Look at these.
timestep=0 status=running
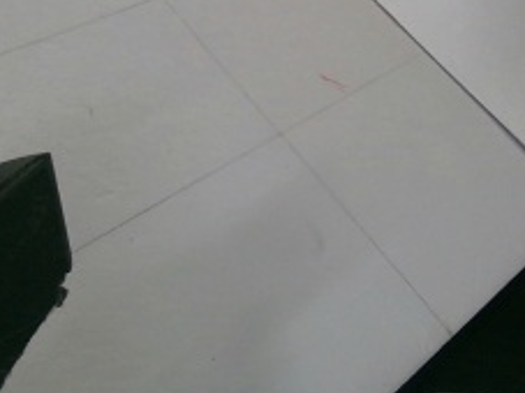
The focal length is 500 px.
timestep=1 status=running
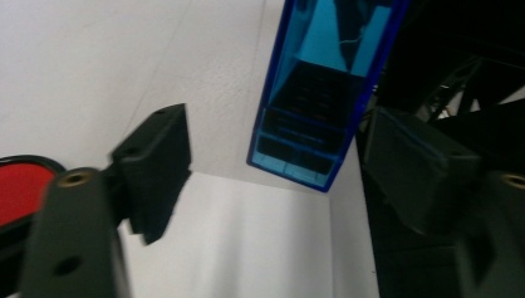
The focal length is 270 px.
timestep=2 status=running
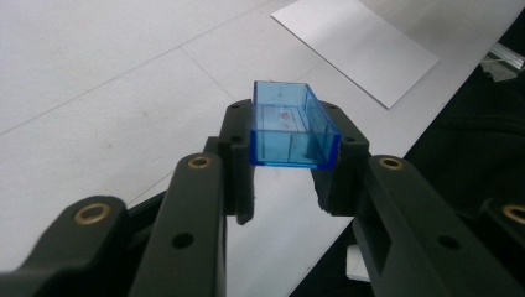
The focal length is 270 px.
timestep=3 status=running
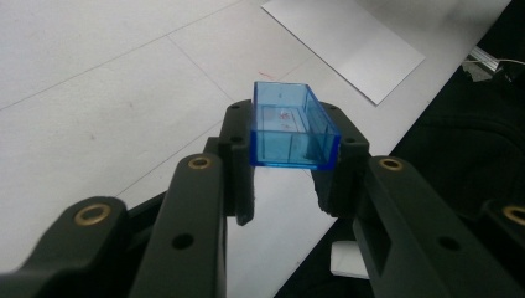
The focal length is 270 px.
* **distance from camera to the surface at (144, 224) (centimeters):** 7.5
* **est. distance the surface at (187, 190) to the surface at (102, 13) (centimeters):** 22.6
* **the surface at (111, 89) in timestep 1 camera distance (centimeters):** 23.7
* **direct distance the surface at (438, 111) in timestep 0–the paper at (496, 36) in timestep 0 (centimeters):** 7.3
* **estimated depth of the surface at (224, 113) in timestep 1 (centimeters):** 24.7
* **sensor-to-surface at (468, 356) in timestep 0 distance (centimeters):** 20.0
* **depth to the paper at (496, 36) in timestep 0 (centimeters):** 27.5
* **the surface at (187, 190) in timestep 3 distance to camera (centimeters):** 7.0
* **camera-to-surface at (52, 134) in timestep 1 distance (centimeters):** 20.3
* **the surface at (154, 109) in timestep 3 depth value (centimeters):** 19.3
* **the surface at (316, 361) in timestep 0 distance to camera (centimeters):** 17.5
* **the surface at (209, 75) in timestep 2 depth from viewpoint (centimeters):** 22.5
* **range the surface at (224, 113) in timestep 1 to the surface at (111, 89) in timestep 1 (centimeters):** 10.1
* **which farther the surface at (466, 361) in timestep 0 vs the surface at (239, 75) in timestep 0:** surface at (239, 75) in timestep 0
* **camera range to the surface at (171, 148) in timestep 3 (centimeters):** 18.3
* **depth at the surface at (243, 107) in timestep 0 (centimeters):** 22.2
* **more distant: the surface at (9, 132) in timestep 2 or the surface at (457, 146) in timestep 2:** surface at (457, 146) in timestep 2
